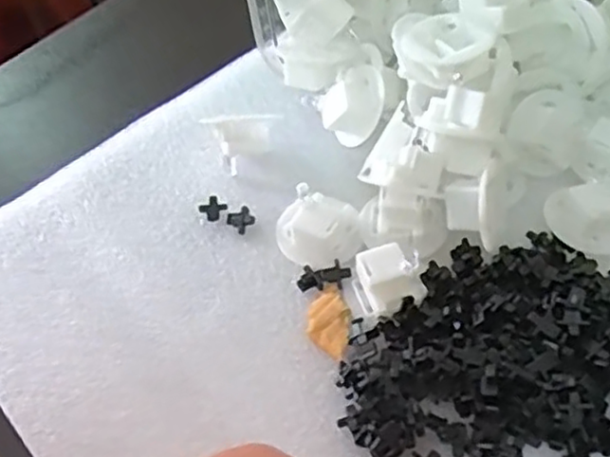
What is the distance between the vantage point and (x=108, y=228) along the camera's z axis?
0.279m

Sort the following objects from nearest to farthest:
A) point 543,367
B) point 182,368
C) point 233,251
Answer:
point 543,367, point 182,368, point 233,251

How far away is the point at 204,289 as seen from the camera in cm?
25.7

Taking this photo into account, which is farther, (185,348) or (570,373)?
(185,348)

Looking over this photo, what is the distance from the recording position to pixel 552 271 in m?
0.240

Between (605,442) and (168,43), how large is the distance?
0.287 metres

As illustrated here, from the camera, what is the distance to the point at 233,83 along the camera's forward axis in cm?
32.1

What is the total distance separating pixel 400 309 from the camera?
0.236 metres

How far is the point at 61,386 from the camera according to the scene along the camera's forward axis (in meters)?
0.241

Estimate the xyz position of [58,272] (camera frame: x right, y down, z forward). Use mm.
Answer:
(-93, 17, 268)

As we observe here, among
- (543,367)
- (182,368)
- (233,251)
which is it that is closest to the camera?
(543,367)

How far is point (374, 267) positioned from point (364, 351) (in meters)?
0.028

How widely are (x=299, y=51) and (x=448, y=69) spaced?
0.070 m

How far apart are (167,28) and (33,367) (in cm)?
20.2

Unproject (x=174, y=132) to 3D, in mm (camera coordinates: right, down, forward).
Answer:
(-56, -41, 304)

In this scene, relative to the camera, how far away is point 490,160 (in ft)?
0.813

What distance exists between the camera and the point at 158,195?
286 millimetres

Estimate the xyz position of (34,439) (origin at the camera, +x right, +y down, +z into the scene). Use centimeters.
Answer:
(-8.8, 6.9, 23.1)

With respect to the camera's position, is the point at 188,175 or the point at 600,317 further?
the point at 188,175

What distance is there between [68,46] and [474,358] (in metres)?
0.255

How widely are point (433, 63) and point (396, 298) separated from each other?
8.3 cm

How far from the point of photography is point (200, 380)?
0.776ft

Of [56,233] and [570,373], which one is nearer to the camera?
[570,373]
